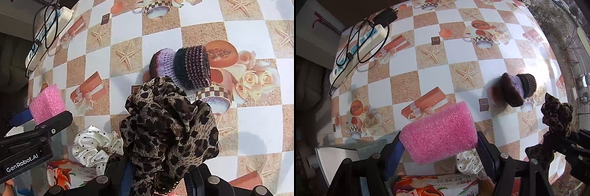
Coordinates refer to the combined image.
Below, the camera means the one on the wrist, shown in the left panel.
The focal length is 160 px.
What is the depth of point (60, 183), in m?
0.23
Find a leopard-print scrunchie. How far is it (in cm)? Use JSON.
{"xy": [170, 128], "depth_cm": 8.4}
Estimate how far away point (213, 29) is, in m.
0.20
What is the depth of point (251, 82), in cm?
18.2
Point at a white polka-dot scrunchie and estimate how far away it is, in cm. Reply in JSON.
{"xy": [95, 144], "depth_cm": 20.9}
